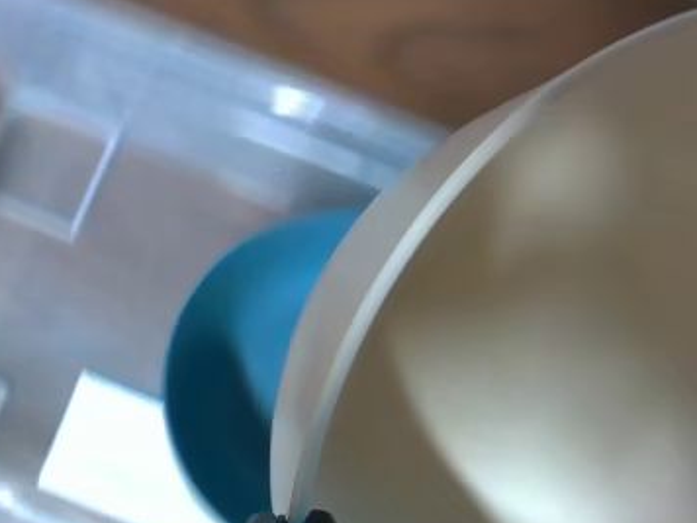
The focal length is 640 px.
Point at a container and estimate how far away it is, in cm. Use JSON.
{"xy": [22, 149], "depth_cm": 40.1}
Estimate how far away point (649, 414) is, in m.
0.17
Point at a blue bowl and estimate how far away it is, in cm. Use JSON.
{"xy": [247, 300], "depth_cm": 32.4}
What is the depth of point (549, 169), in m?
0.15
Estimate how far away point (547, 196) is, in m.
0.15
